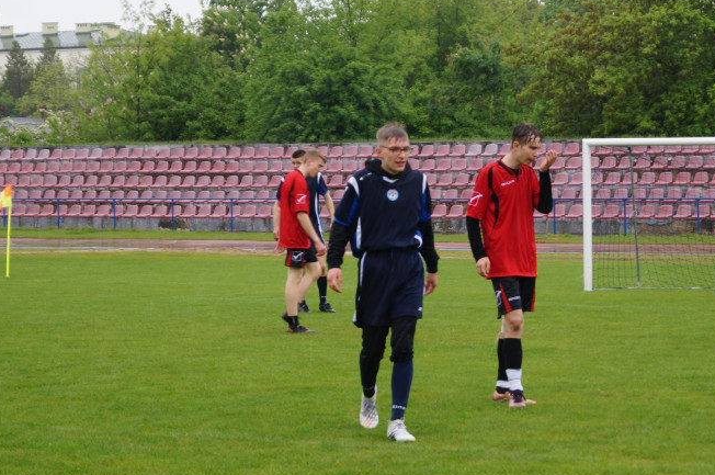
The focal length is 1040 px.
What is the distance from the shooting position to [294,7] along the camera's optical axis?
167 ft

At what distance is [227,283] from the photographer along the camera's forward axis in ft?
62.5

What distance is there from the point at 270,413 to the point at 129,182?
33750 mm

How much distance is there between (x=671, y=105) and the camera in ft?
119

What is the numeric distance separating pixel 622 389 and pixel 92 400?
4286 millimetres

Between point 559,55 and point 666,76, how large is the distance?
12.8 ft

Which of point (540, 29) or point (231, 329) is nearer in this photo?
point (231, 329)

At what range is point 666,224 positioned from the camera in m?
29.0

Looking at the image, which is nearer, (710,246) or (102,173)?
(710,246)

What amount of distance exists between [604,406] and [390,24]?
51857 millimetres

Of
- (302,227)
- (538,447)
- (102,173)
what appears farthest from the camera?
(102,173)

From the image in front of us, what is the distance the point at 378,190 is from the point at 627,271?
15.4m

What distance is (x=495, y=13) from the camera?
63.9 meters

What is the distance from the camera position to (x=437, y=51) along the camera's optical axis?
203ft

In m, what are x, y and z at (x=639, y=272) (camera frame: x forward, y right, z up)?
(21.03, 5.75, -0.71)

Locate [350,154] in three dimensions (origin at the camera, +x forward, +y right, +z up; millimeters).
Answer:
(38072, -255, 3043)

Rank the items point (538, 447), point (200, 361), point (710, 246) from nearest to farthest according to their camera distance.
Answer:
1. point (538, 447)
2. point (200, 361)
3. point (710, 246)

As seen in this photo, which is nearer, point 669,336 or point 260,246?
point 669,336

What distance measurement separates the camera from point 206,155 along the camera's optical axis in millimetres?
40472

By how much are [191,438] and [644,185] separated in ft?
84.8

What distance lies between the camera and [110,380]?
927cm

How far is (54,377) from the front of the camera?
9.41m

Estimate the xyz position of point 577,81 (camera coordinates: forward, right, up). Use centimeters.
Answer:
(3878, 824, 584)
